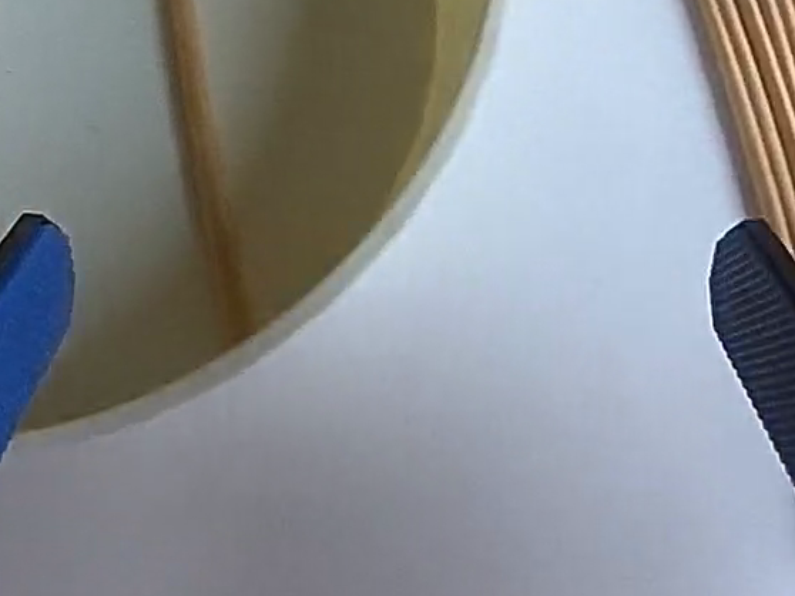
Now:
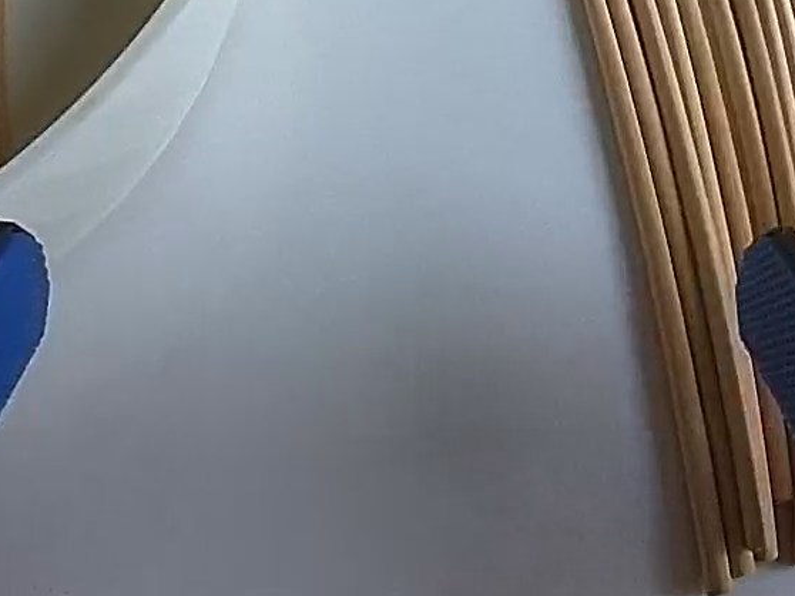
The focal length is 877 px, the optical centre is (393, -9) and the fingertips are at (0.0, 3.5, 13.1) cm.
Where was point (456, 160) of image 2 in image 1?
[624, 222]
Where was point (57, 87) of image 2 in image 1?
[278, 180]
